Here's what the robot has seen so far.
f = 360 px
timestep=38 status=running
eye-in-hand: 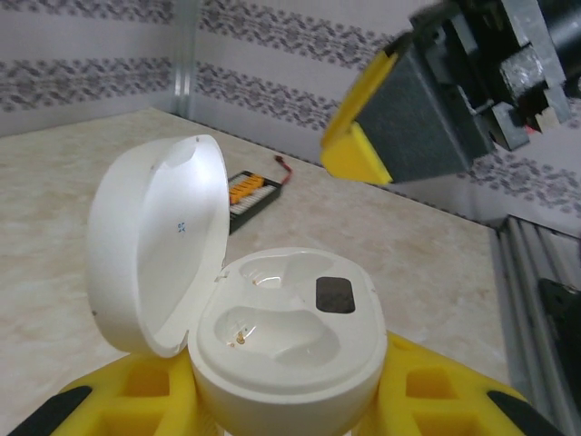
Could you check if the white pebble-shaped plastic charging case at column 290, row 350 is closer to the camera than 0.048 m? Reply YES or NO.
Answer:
NO.
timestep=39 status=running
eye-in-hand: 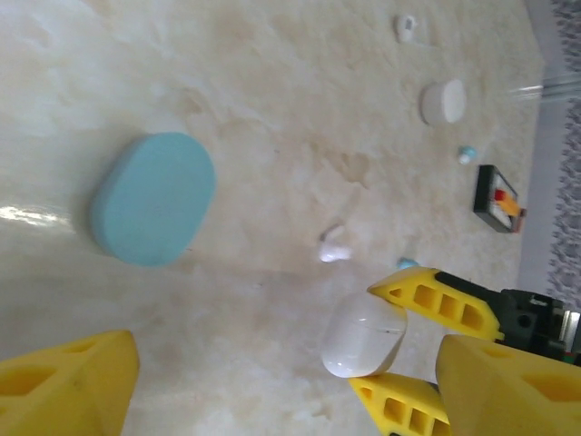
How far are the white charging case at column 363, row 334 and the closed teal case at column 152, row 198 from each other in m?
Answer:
0.117 m.
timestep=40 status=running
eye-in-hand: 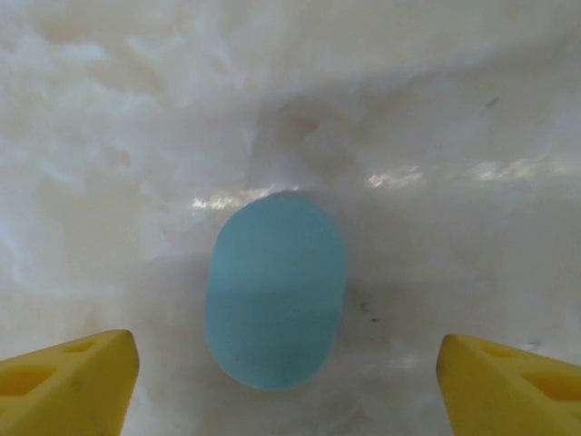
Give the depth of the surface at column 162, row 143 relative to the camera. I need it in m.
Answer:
0.129 m.
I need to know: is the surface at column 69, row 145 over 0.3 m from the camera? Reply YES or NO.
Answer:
NO.
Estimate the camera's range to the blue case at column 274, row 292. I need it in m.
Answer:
0.105 m.
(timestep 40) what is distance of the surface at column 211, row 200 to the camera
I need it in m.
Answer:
0.129 m.
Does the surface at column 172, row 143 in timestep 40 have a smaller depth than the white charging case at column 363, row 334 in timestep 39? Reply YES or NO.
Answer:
YES.
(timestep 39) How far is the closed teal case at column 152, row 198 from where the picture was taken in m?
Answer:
0.144 m.
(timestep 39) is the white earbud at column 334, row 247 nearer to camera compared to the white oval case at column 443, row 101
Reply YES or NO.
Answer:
YES.
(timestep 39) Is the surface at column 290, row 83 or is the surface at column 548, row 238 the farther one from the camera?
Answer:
The surface at column 548, row 238.
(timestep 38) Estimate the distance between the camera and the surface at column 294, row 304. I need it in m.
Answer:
0.076 m.
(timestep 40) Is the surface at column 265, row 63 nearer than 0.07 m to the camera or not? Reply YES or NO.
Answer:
NO.
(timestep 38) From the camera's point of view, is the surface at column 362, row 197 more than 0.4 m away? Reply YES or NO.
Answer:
YES.
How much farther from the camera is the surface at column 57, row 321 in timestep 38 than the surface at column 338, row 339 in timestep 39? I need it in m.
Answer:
0.103 m.
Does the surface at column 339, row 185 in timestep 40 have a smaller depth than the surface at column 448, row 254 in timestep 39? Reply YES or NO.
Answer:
YES.
